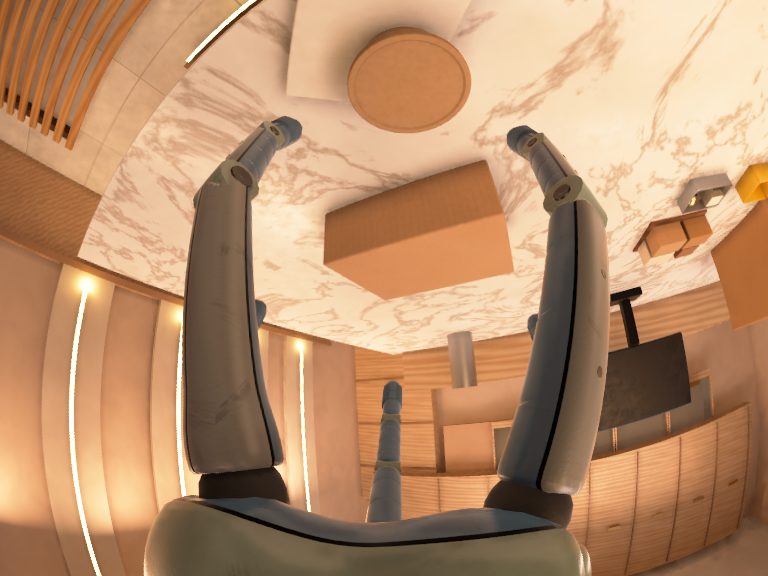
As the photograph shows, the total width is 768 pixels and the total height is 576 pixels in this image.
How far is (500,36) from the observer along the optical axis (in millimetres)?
204

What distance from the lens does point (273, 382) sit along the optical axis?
2770mm

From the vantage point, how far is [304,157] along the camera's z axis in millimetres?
365

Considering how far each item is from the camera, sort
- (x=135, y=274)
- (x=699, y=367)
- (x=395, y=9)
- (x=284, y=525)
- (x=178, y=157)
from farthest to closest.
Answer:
(x=699, y=367), (x=135, y=274), (x=178, y=157), (x=395, y=9), (x=284, y=525)

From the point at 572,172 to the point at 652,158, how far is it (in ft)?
1.734

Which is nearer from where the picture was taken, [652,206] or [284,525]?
[284,525]

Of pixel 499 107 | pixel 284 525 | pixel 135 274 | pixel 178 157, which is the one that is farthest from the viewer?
pixel 135 274

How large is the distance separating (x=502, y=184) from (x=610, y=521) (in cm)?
394.7

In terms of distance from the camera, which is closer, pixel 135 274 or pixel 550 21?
pixel 550 21

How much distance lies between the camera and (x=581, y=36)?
180 millimetres

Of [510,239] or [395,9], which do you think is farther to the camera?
[510,239]

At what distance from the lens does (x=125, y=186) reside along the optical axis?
0.336m

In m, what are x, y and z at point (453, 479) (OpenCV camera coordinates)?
(0.823, 2.268, 2.926)

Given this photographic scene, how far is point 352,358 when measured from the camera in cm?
421.4

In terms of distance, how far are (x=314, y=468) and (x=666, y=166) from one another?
3.624 m

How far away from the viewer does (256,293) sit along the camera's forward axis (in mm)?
833

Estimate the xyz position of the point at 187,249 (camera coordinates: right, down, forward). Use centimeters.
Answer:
(-43.7, -8.6, 55.4)

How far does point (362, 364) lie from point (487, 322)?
298.6cm

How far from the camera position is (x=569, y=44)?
194mm

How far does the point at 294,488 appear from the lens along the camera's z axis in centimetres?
249.0

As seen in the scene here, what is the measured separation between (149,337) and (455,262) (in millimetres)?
2272

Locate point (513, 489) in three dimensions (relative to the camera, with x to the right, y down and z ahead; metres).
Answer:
(0.019, 0.029, 0.033)

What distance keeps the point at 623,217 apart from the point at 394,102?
0.615 meters
